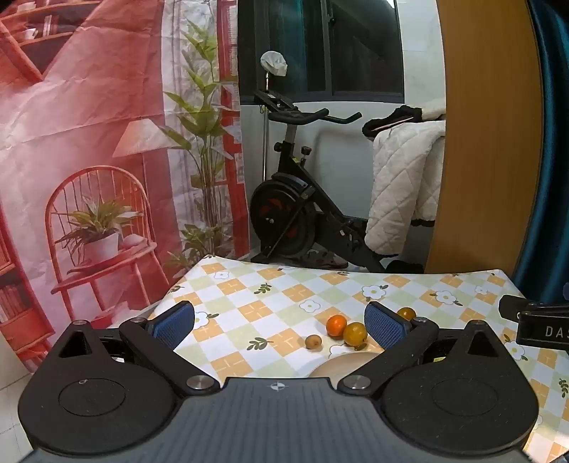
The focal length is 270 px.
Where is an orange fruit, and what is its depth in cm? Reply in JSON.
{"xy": [336, 325], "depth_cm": 45.0}
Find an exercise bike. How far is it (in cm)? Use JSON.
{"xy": [292, 199], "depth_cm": 140.2}
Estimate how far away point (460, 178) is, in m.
0.618
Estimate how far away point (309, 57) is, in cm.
148.3
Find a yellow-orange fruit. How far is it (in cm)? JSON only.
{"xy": [355, 334], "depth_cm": 42.0}
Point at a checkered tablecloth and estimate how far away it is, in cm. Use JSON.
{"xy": [270, 296], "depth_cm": 58.4}
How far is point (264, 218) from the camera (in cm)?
159.1
